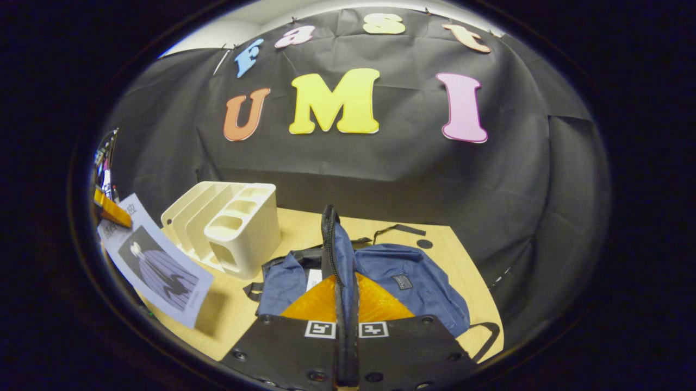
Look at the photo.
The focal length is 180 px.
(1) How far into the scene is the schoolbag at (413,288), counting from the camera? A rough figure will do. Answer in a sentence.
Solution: The photo places the schoolbag at (413,288) at a depth of 30 centimetres.
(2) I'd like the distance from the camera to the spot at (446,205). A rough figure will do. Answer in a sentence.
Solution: In this image, the depth of the spot at (446,205) is roughly 58 centimetres.
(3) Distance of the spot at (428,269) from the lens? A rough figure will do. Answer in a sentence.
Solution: In camera coordinates, the spot at (428,269) has a depth of 34 centimetres.
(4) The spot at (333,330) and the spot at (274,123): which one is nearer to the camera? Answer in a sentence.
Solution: Looking at the spot at (333,330) and the spot at (274,123), the camera sits closer to the spot at (333,330).
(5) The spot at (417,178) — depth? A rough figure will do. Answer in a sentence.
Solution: Seen from the camera, the spot at (417,178) lies at a depth of 56 centimetres.
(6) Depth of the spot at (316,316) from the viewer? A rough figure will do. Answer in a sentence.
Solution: From where the picture was taken, the spot at (316,316) is about 8 centimetres away.
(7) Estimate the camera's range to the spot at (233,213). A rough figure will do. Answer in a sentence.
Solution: From where the picture was taken, the spot at (233,213) is about 38 centimetres away.
